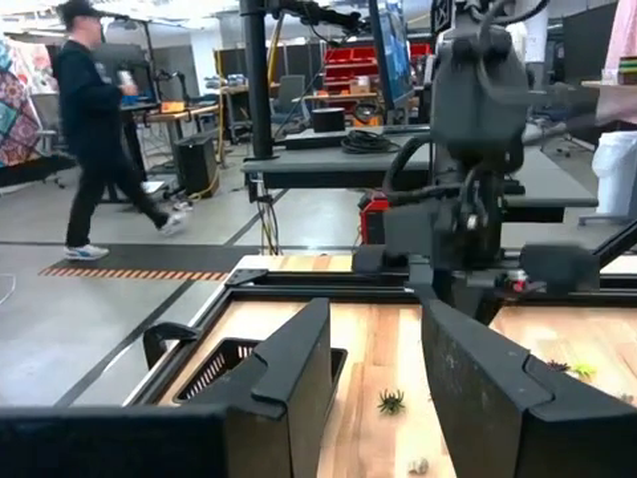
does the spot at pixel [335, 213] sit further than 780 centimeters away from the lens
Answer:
No.
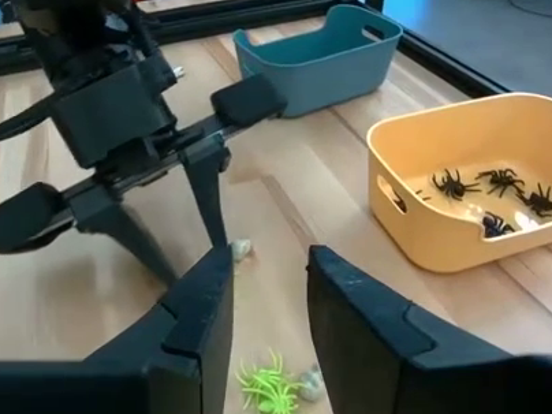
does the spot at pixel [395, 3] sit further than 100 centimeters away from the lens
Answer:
Yes.
